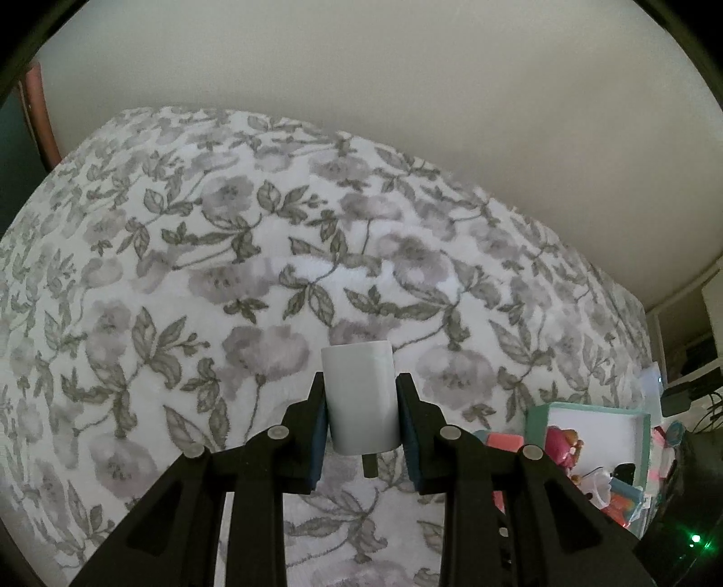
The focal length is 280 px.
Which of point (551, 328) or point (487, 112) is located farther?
point (487, 112)

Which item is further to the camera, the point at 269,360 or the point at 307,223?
the point at 307,223

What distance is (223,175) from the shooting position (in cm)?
27.1

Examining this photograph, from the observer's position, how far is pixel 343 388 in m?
0.10

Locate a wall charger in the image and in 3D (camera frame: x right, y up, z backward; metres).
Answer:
(360, 398), at (0.000, -0.031, -0.094)

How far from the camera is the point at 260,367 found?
0.643 ft

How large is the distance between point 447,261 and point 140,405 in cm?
29.9

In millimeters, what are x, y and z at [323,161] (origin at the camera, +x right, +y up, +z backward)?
(-45, 184, -308)

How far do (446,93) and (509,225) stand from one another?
207 millimetres

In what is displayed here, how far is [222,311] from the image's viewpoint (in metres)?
0.21

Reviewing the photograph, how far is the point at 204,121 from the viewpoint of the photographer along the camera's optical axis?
12.62 inches

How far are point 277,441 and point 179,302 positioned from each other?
0.610ft

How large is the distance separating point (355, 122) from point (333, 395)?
40.7 cm

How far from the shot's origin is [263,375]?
19.4 centimetres

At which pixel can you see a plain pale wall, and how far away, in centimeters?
(406, 90), 29.5 centimeters

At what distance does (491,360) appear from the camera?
0.24 meters

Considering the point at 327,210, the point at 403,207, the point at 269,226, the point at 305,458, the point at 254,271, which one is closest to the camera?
the point at 305,458

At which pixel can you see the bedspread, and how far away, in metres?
(190, 289), 0.201 metres

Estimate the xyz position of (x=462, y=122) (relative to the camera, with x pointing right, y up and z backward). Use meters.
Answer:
(0.145, 0.268, -0.309)

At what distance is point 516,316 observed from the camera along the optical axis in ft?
0.86
